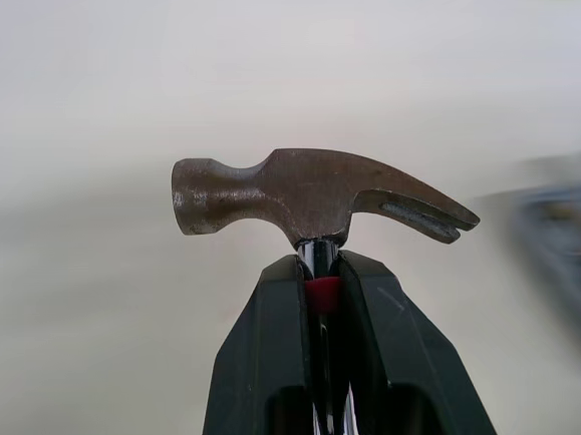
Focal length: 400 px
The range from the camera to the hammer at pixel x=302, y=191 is 10.2 cm.
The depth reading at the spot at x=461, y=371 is 6.0 cm.
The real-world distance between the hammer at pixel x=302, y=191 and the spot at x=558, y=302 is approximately 17.2 cm.
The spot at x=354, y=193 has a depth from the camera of 10.1 cm.
